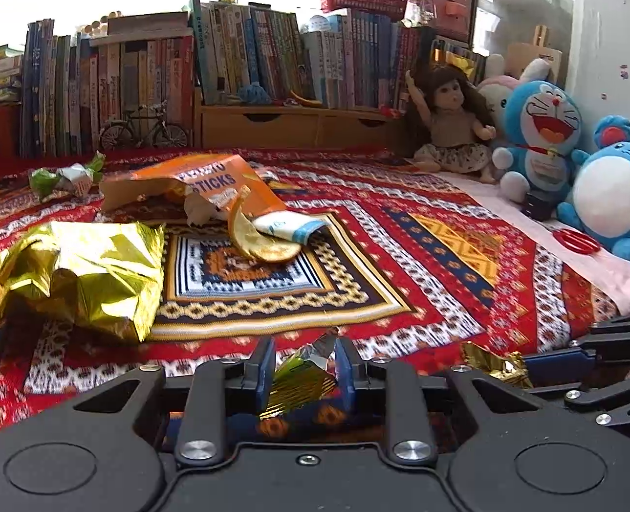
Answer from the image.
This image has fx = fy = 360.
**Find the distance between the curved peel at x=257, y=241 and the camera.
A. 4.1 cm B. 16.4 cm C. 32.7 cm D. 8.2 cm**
C

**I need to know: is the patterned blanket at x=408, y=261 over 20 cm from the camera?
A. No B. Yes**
B

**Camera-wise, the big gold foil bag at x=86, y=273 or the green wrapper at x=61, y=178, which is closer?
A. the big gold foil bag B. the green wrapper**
A

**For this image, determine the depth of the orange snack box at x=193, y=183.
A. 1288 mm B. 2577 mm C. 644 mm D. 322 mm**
D

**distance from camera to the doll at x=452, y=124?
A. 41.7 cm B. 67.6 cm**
B

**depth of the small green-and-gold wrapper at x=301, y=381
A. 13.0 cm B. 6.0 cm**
A

